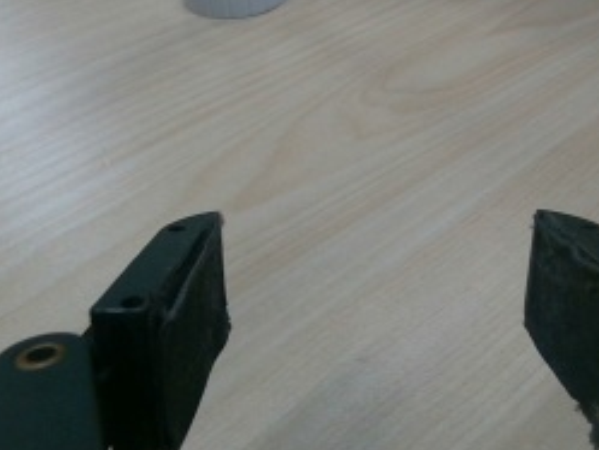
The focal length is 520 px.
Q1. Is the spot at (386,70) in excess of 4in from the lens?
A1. yes

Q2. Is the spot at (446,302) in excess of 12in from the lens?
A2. no

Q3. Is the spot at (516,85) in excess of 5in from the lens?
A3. yes

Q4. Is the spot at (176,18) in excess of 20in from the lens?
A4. no

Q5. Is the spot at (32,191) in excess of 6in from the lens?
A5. yes

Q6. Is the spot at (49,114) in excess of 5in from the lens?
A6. yes

